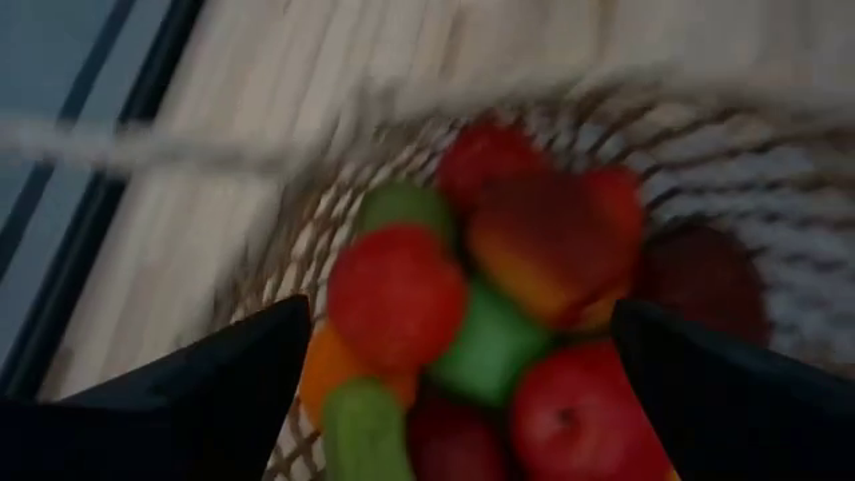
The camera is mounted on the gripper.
How far are the gripper fingertips from the produce @ (364,413), in inches?
approx. 5.1 inches
Tell me the distance from the camera to the dark red apple @ (452,438). In inches, please.
approx. 9.3 inches
Tell me whether the fruit @ (396,302) sits left of the fingers. Return a boolean.
true
Hand frame: the dark red apple @ (452,438)'s up/down offset from the tool axis, in inches?
down: 4.9 inches
i need the depth for the fruit @ (396,302)
In inches, please.
approx. 7.9 inches
